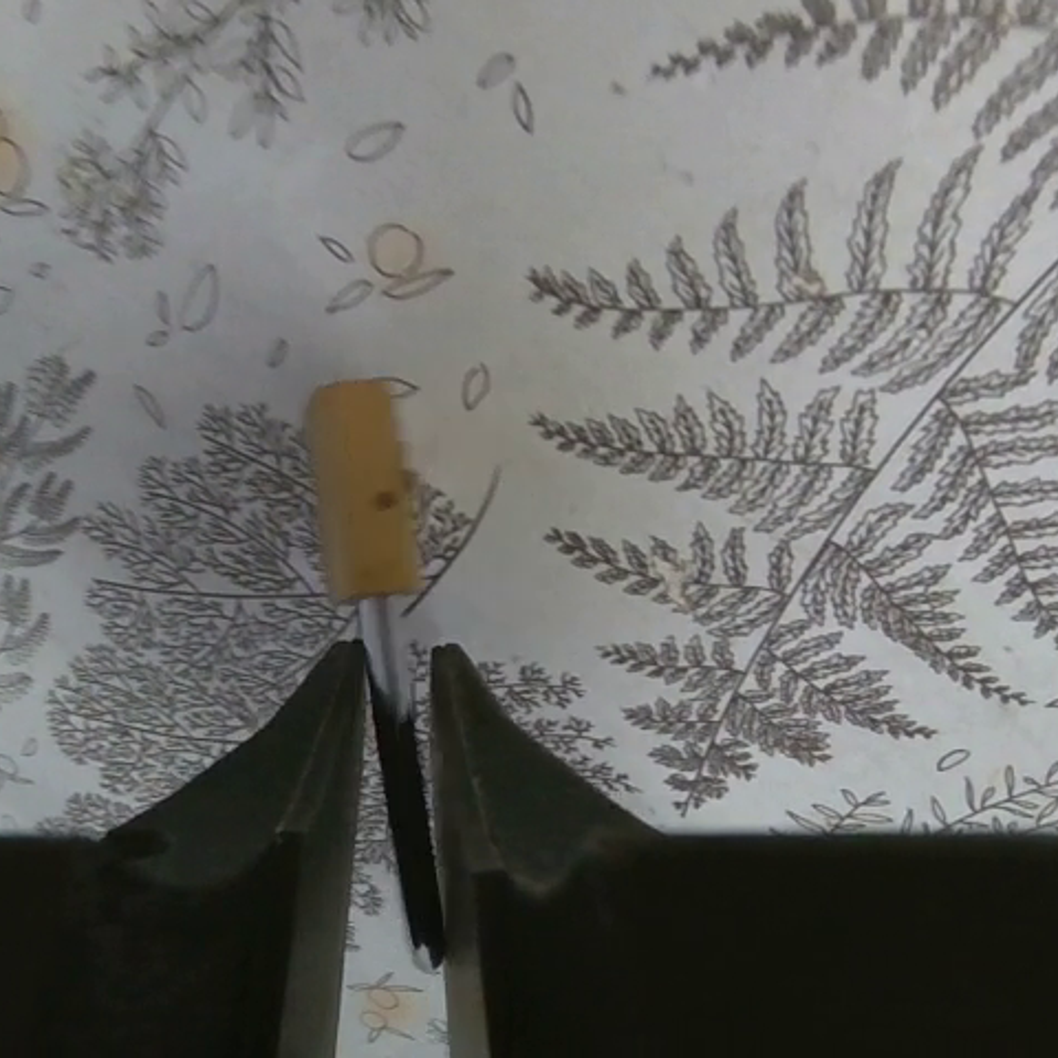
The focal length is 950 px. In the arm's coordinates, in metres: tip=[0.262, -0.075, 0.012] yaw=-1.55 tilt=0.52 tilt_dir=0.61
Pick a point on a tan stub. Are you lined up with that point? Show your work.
Tan stub: pixel (364, 488)
Where the gripper would land: (398, 658)
Gap right in the picture ≈ -0.004 m
Gap up in the picture ≈ 0.029 m
Picture right, in the arm's axes = (cos(yaw), sin(yaw)) = (cos(-1.55), sin(-1.55)) = (0.021, -1.000)
Picture up, in the arm's axes = (-sin(yaw), cos(yaw)) = (1.000, 0.021)
Move = gap right × picture right + gap up × picture up = -0.004 × (0.021, -1.000) + 0.029 × (1.000, 0.021) = (0.029, 0.005) m
New position = tip + move = (0.262, -0.075) + (0.029, 0.005) = (0.291, -0.070) m
Distance to move = √(0.029² + 0.005²) = 0.029 m
Lined up (within 0.02 m)? 0.029 ≥ 0.02, so no
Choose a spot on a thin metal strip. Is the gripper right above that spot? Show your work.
Thin metal strip: pixel (408, 794)
Where the gripper would land: (398, 658)
Gap right in the picture ≈ 0.006 m
Gap up in the picture ≈ -0.017 m
Picture right, in the arm's axes = (cos(yaw), sin(yaw)) = (cos(-1.55), sin(-1.55)) = (0.021, -1.000)
Picture up, in the arm's axes = (-sin(yaw), cos(yaw)) = (1.000, 0.021)
Move = gap right × picture right + gap up × picture up = 0.006 × (0.021, -1.000) + (-0.017) × (1.000, 0.021) = (-0.017, -0.006) m
New position = tip + move = (0.262, -0.075) + (-0.017, -0.006) = (0.245, -0.081) m
Distance to move = √((-0.017)² + (-0.006)²) = 0.018 m
Lined up (within 0.02 m)? 0.018 < 0.02, so yes
